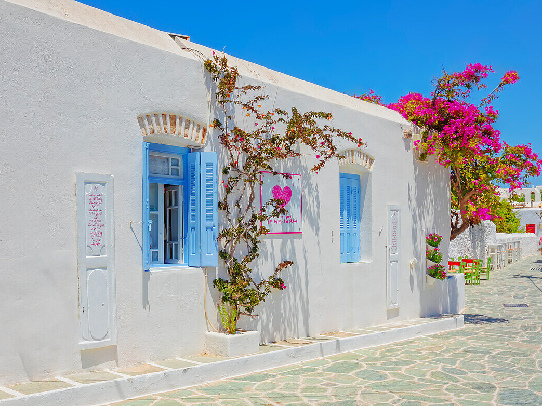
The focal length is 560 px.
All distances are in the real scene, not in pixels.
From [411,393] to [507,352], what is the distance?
9.84ft

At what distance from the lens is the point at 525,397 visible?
5933 millimetres

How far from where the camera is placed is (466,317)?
12187 millimetres

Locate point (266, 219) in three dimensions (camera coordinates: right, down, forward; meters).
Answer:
(-0.06, 0.24, 7.87)

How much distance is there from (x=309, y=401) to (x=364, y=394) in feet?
2.26

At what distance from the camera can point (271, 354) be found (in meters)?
7.00

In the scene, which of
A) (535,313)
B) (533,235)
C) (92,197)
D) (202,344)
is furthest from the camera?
(533,235)

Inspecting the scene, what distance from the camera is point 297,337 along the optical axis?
838 cm

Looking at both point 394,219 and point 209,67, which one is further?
point 394,219

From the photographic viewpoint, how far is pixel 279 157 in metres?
7.89

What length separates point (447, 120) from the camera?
444 inches

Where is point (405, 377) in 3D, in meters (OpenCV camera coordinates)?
(1.64, 2.13, 6.80)

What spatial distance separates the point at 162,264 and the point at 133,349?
1.15 meters

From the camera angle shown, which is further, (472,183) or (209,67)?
(472,183)

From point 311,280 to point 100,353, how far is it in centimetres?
376

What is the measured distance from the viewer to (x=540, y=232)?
51.7m

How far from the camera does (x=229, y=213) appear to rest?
738 centimetres

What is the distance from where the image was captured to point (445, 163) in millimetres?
11455

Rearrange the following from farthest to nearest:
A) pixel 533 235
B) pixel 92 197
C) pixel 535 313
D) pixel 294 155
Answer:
pixel 533 235, pixel 535 313, pixel 294 155, pixel 92 197

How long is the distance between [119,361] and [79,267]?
1154 millimetres

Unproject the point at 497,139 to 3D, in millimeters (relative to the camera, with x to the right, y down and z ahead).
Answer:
(4589, -1279, 11298)

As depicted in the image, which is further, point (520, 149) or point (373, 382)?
point (520, 149)

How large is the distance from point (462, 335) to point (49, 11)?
328 inches
